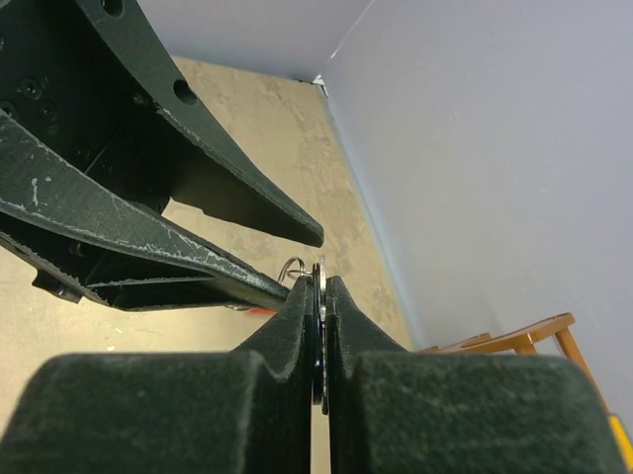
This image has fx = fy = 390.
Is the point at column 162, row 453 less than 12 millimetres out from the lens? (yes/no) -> no
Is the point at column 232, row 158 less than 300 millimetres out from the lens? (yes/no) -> yes
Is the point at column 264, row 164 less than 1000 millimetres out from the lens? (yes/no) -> yes
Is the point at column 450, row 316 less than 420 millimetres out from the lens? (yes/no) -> no
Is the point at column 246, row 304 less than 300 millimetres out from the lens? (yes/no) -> yes
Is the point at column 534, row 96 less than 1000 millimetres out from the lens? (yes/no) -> yes
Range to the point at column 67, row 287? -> 152 millimetres
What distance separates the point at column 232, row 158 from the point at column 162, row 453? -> 131 millimetres
